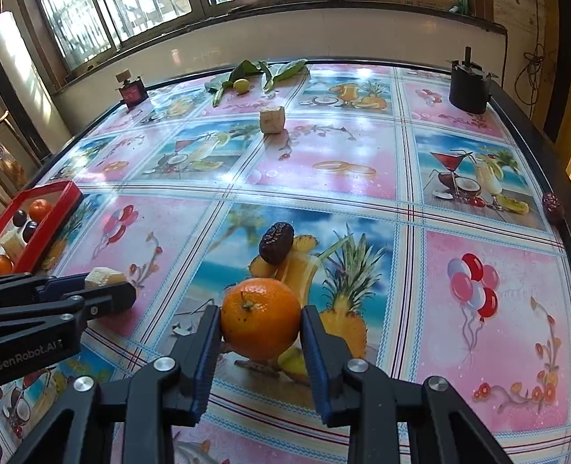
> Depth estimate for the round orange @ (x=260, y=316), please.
Looks like 10.1 centimeters.
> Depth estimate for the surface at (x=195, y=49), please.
Looks like 104.5 centimeters.
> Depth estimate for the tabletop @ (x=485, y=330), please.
Looks like 11.7 centimeters.
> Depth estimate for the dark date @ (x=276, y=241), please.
Looks like 16.0 centimeters.
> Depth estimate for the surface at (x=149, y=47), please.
Looks like 104.4 centimeters.
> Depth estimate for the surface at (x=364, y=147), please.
Looks like 23.9 centimeters.
